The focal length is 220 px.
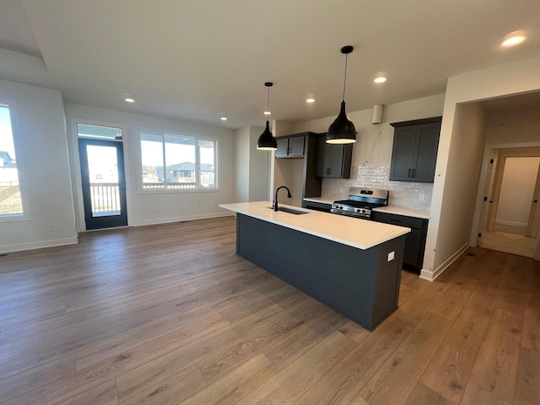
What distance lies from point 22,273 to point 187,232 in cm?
269

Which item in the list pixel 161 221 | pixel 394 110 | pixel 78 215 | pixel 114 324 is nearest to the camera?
pixel 114 324

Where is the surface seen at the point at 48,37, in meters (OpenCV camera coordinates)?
(-2.25, -1.67, 2.25)

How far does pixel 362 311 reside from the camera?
86.2 inches

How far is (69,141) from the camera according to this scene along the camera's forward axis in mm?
4686

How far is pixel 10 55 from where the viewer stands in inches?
114

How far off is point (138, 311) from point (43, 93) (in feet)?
13.7

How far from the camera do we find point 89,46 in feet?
7.88

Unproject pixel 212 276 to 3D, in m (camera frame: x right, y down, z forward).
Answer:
(-0.81, 1.05, 3.15)

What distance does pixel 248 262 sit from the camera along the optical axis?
364 centimetres

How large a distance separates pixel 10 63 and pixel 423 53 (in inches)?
201

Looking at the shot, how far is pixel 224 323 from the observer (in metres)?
2.20

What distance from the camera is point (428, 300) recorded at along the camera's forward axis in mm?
2682

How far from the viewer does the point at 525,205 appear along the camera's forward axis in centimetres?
631

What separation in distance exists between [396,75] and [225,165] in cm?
519

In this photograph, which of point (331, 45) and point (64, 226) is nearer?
point (331, 45)

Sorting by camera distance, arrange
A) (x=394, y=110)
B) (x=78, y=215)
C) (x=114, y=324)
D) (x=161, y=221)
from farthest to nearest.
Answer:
(x=161, y=221)
(x=78, y=215)
(x=394, y=110)
(x=114, y=324)

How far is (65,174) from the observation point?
4153 millimetres

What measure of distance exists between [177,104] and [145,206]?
284 cm

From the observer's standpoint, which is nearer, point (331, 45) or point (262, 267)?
point (331, 45)

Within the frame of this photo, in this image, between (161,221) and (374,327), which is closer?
(374,327)

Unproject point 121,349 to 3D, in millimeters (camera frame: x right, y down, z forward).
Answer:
(-1237, 1224, 1857)

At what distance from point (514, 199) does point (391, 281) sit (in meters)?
7.28
